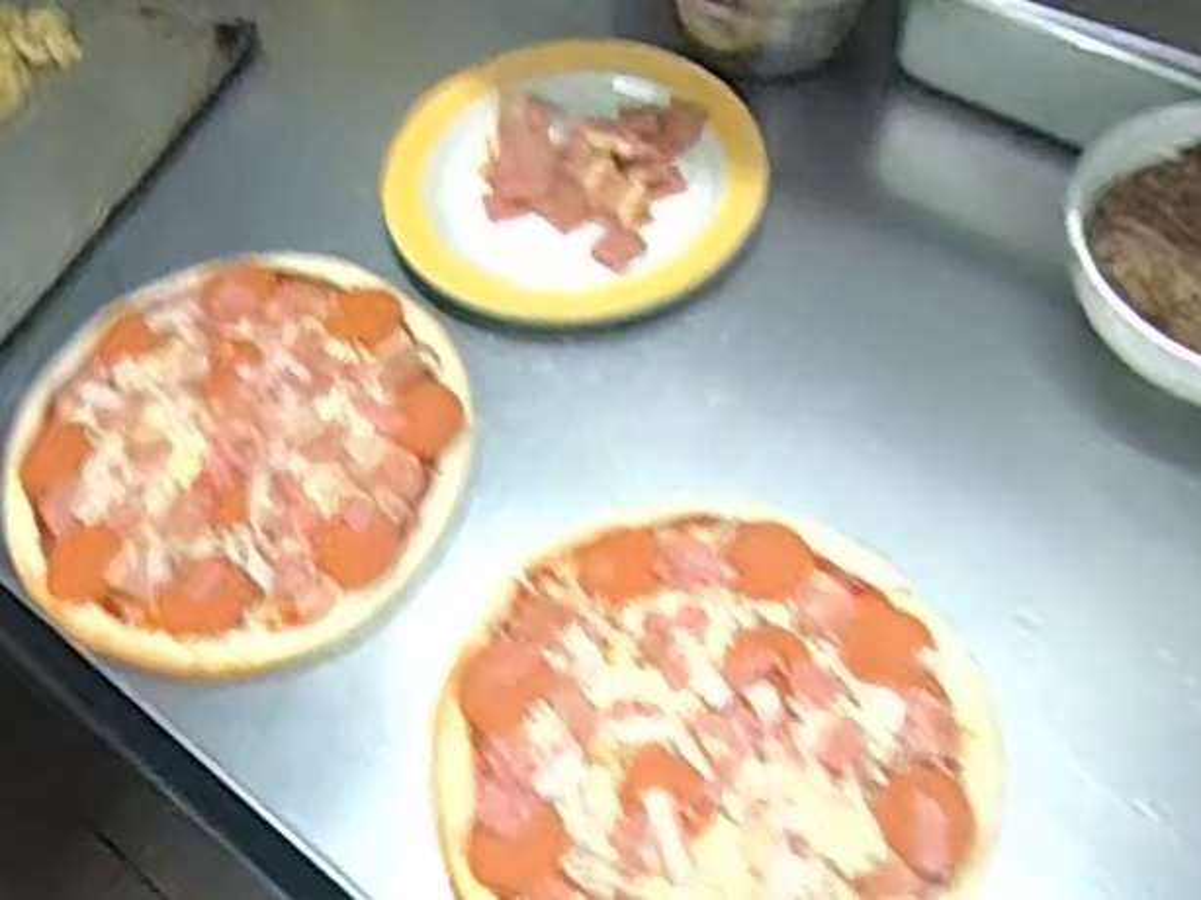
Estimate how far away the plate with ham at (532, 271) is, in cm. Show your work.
Edge pixels: (378, 188), (769, 188)
True size ≈ 25.2 cm
Size in the image = 769 - 378 = 391 px
Focal length ≈ 1150 px
Depth = focal length × true size / size in the image = 1150 × 25.2 / 391 = 74.1 cm
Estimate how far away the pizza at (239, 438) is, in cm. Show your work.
Edge pixels: (5, 464), (472, 464)
True size ≈ 26.3 cm
Size in the image = 472 - 5 = 467 px
Depth = focal length × true size / size in the image = 1150 × 26.3 / 467 = 64.8 cm
